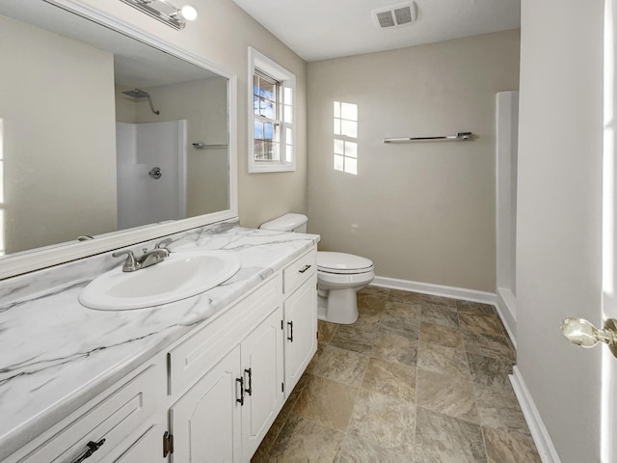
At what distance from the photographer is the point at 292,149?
2.84 meters

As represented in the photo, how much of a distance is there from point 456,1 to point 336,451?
2.70 metres

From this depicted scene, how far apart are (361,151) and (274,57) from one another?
1132mm

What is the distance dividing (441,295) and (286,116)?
7.17 feet

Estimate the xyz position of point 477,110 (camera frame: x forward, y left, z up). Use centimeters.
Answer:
(253, -141, 101)

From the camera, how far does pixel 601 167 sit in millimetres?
818

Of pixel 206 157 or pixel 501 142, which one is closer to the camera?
pixel 206 157

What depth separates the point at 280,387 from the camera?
134cm

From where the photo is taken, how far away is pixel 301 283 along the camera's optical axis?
5.04ft

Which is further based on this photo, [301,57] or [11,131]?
[301,57]

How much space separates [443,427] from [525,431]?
1.16 feet

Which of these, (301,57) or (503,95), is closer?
(503,95)

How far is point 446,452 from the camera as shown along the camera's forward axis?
128 centimetres

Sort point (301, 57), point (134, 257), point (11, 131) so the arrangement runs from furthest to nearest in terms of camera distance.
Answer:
point (301, 57) → point (134, 257) → point (11, 131)

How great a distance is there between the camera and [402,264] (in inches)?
117

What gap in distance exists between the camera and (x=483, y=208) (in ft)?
8.55

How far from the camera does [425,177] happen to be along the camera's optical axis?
9.08 feet

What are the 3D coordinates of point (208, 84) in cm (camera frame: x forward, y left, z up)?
(173, 57, 84)

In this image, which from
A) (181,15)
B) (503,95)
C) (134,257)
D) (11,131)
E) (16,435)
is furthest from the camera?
(503,95)

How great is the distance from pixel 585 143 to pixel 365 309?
196cm

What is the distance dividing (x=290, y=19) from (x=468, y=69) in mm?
1504

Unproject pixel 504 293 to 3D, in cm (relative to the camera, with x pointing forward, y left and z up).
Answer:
(246, -159, -50)

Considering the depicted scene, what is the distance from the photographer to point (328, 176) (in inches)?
123
